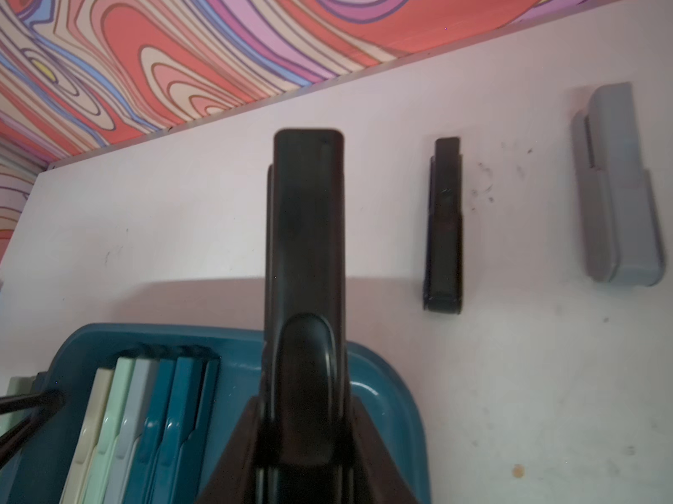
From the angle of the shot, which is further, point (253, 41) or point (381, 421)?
point (253, 41)

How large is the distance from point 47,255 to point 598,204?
0.704 metres

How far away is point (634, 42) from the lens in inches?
11.60

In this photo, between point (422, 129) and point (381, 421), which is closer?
point (381, 421)

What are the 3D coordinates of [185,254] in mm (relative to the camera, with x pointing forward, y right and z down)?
(342, -196, 3)

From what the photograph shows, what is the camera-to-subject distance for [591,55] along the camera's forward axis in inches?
11.83

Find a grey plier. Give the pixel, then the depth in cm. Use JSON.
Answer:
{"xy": [618, 187], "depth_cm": 22.3}

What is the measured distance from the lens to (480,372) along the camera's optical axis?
228 millimetres

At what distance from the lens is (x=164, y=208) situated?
1.254ft

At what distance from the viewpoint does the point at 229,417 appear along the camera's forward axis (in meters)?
0.254

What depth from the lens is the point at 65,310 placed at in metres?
0.364

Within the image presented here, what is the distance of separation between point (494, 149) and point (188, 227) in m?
0.359

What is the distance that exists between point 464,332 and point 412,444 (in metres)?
0.091

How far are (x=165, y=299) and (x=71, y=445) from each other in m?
0.161

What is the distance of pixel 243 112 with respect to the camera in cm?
42.2

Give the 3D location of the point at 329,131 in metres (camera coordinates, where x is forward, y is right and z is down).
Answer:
(0.083, -0.003, -0.033)

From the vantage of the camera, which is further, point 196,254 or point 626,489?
point 196,254

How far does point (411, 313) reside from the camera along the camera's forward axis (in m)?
0.254
